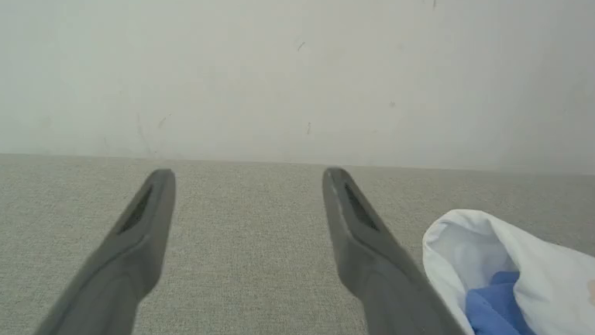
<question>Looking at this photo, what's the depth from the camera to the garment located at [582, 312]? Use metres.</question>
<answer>Approx. 0.211 metres</answer>
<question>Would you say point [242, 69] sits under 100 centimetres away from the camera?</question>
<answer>Yes</answer>
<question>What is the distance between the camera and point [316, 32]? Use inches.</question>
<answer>Approx. 20.9 inches</answer>
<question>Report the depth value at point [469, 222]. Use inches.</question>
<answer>Approx. 10.2 inches</answer>
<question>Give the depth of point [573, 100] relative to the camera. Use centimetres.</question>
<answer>Approx. 64.8 centimetres</answer>
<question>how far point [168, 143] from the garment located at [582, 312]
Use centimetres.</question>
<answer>Approx. 53.2 centimetres</answer>
